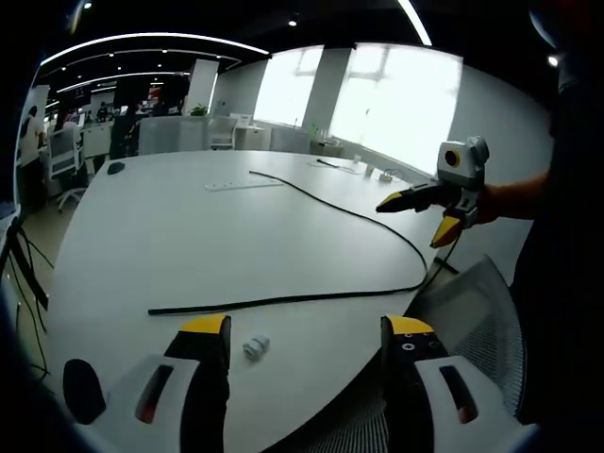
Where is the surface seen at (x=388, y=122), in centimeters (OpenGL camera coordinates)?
(120.6, 155.9, -243.5)

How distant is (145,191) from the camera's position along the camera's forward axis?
1.493 feet

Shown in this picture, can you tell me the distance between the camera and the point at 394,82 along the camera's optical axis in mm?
2170

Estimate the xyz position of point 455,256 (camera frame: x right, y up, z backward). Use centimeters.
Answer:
(193.4, -34.7, -203.9)

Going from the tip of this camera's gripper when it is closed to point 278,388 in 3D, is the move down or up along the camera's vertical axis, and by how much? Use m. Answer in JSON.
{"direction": "down", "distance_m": 0.118}

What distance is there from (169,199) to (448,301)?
695 mm

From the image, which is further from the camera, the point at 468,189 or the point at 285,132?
the point at 285,132

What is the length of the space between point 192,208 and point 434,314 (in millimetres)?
591

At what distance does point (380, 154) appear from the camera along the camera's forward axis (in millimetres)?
2607

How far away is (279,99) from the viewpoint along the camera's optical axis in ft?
12.605

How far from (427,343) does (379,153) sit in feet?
9.799

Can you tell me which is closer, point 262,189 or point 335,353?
point 335,353

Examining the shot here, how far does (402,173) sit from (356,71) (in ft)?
6.500

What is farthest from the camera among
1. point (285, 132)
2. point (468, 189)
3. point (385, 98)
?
point (385, 98)

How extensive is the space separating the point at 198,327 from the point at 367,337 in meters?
0.252

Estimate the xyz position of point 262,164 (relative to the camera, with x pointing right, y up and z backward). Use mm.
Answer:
(-219, 332, -974)

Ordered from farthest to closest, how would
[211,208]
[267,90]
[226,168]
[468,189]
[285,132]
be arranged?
[267,90], [285,132], [226,168], [211,208], [468,189]

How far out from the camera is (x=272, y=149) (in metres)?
2.012

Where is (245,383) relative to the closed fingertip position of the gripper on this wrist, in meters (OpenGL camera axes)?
(-0.069, -0.110, -0.048)

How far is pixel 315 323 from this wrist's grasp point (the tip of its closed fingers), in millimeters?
168

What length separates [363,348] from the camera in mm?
238

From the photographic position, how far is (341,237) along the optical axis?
50.4 centimetres

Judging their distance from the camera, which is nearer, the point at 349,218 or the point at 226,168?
the point at 349,218

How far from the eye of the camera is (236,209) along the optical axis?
49.4 cm

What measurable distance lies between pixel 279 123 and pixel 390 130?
250.5cm

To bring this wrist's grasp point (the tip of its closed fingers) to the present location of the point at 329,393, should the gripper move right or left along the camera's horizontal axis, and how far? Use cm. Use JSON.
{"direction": "right", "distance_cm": 2.5}

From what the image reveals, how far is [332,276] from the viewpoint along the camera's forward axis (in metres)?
0.365
